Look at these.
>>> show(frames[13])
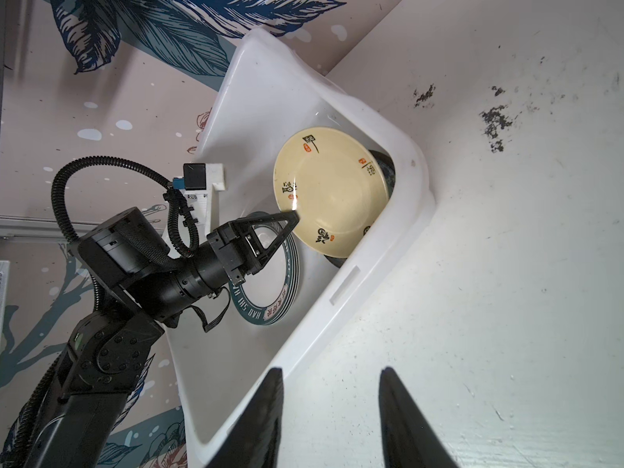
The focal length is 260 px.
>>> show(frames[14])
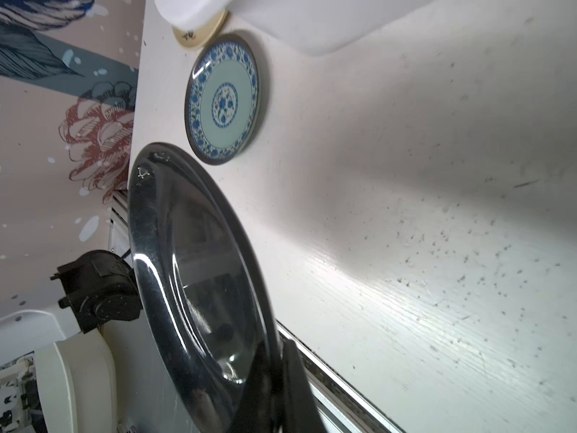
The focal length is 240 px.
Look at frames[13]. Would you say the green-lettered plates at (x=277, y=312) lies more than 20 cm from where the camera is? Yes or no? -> yes
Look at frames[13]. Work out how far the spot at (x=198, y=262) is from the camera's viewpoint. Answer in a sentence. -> It's about 32.1 cm away.
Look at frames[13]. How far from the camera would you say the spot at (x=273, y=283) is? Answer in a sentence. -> That's 45.2 cm.
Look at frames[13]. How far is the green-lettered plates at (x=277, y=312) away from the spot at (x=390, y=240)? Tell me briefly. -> 28.7 cm
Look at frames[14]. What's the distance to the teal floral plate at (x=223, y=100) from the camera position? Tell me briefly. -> 32.1 cm from the camera.
